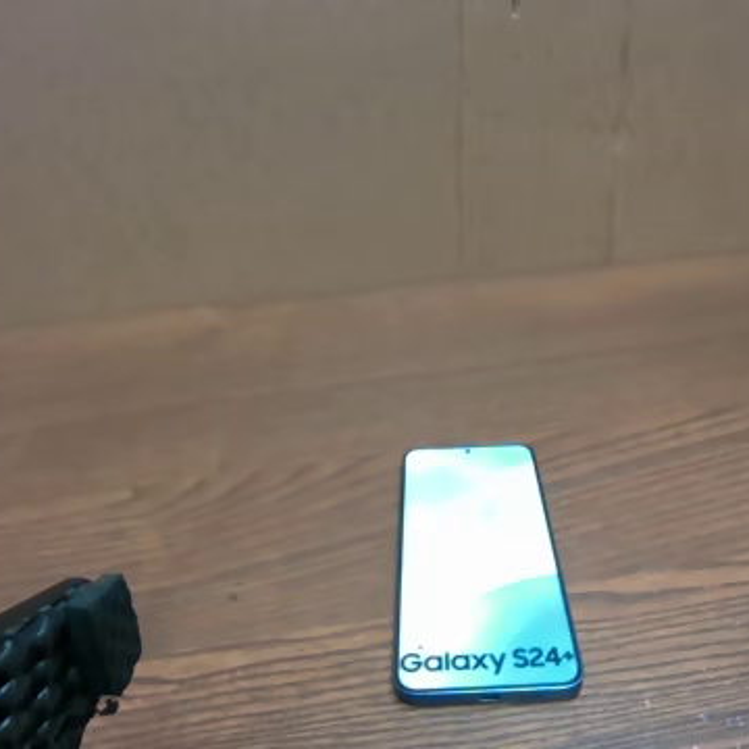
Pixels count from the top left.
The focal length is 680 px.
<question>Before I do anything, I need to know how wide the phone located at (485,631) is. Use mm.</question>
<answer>73 millimeters or so.</answer>
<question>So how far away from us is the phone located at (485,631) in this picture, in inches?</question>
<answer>It's about 11.3 inches away.</answer>
